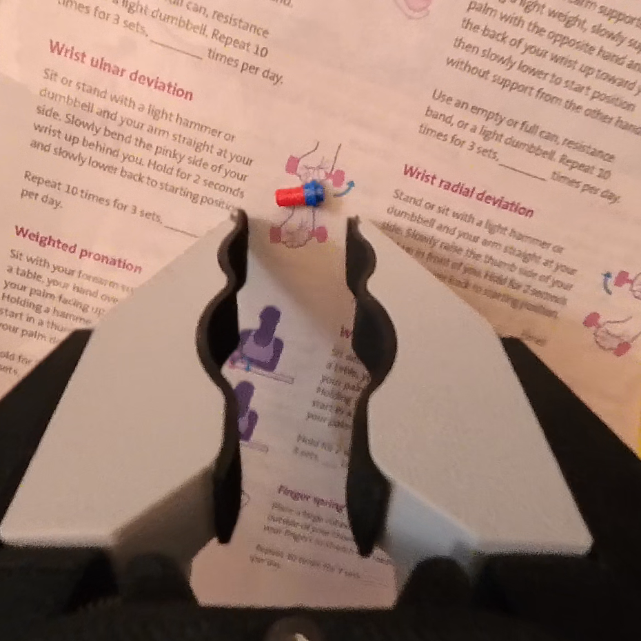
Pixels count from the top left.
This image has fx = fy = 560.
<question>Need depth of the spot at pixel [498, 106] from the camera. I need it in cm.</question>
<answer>14.1 cm</answer>
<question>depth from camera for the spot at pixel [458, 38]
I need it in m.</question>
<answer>0.135 m</answer>
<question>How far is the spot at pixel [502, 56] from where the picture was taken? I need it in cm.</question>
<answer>13.6 cm</answer>
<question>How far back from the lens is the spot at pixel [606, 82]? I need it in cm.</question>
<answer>14.0 cm</answer>
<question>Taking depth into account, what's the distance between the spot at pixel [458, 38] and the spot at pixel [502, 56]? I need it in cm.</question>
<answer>1.2 cm</answer>
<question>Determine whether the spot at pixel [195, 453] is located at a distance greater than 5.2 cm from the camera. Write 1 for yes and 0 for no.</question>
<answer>1</answer>
